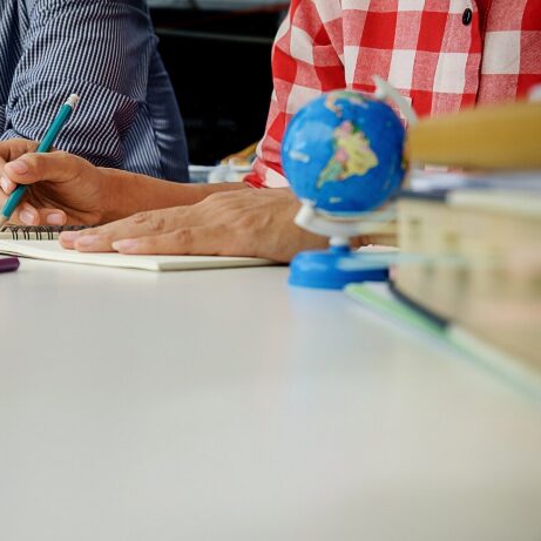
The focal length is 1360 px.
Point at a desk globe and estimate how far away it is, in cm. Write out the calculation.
Pixel: (340, 180)
Edges: (326, 288), (352, 93)
Span in the image = √((352 - 326)² + (288 - 93)²) = 197 px
True span ≈ 13.5 cm
Distance = focal length · true span / span in the image = 1360 · 13.5 / 197 = 93.2 cm
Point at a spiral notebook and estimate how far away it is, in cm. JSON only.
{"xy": [47, 248], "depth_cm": 110.9}
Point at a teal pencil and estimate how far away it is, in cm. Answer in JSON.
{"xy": [40, 149], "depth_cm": 131.6}
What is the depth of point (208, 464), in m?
0.65
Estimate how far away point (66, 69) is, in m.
1.57
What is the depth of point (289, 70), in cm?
153.8
